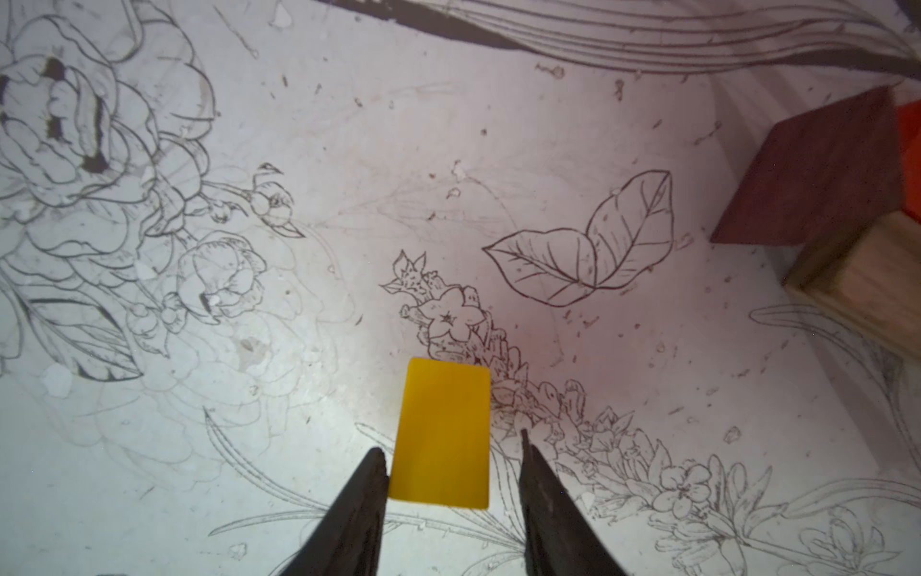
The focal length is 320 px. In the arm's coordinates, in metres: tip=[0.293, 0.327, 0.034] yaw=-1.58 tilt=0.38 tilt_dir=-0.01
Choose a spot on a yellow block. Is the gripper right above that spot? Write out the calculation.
Yellow block: at (439, 473)
Where the gripper would land: (454, 467)
Offset right in the picture ≈ -0.005 m
Offset up in the picture ≈ 0.000 m
Picture right, in the arm's axes = (cos(yaw), sin(yaw)) = (cos(-1.58), sin(-1.58)) = (-0.009, -1.000)
Picture up, in the arm's axes = (-sin(yaw), cos(yaw)) = (1.000, -0.009)
Move = offset right × picture right + offset up × picture up = -0.005 × (-0.009, -1.000) + 0.000 × (1.000, -0.009) = (0.000, 0.005) m
Goal = tip + move = (0.293, 0.327) + (0.000, 0.005) = (0.293, 0.332) m
Length of the move = √(0.000² + 0.005²) = 0.005 m
Lined up (within 0.02 m)? 0.005 < 0.02, so yes
